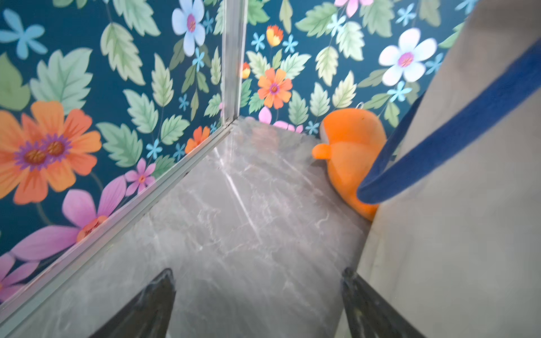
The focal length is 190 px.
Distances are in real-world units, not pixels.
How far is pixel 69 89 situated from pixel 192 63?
7.85 inches

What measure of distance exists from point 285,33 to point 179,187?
1.230 ft

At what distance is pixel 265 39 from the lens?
0.431 meters

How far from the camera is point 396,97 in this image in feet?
1.319

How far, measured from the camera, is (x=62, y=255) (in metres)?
0.213

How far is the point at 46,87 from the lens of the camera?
6.64 inches

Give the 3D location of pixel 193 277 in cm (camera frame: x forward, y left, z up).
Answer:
(19.0, 6.8, -10.1)

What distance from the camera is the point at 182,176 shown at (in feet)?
1.014

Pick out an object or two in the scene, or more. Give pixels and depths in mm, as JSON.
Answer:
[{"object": "orange plush toy", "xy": [351, 155], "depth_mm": 299}]

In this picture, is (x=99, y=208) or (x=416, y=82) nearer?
(x=99, y=208)

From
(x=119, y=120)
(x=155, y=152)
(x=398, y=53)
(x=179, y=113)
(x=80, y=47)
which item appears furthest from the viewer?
(x=398, y=53)

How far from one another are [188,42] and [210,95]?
10.7 cm

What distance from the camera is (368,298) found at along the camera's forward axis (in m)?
0.073

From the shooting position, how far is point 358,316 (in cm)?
7.9

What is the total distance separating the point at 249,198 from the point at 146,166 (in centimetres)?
16.9

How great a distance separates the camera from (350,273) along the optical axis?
89 mm

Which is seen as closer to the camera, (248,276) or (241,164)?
(248,276)

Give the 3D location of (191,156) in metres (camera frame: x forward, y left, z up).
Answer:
(0.354, 0.132, 0.025)
